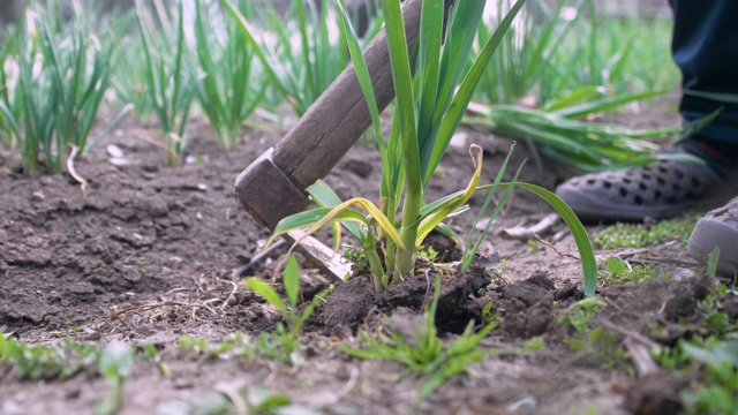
From the rubber clog shoe located at (646, 193) to the plant stem located at (408, 233) it is 17.7 inches.
